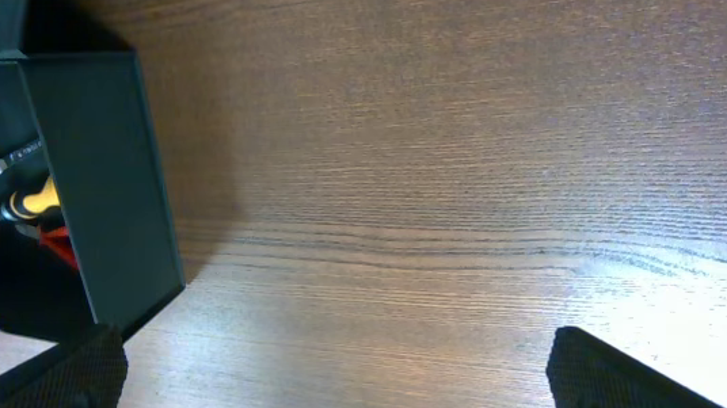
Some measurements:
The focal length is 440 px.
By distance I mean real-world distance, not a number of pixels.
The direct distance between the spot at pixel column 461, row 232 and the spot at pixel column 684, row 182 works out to 11 centimeters.
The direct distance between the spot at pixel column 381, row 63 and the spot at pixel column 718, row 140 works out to 17 centimeters.
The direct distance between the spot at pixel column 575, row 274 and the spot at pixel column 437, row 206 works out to 9 centimeters.
